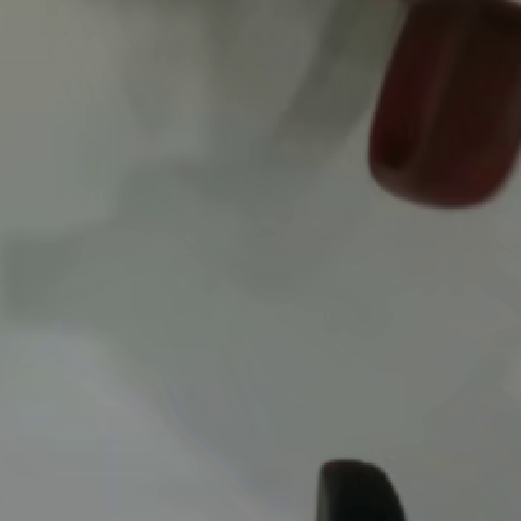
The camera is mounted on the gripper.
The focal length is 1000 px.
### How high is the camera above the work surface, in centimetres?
25.4

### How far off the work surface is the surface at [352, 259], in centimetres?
0.0

